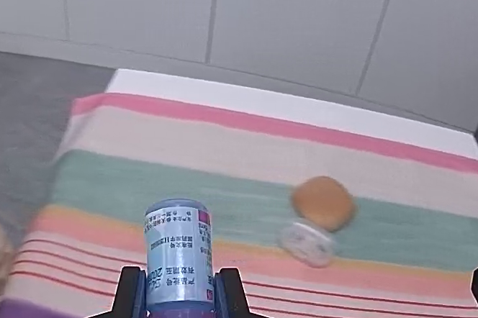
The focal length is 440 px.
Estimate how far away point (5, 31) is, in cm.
142.7
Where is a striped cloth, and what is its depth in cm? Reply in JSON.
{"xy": [391, 315], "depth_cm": 35.5}
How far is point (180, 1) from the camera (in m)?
1.20
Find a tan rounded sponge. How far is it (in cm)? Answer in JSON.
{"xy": [319, 198], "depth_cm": 43.2}
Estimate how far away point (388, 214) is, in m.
0.44
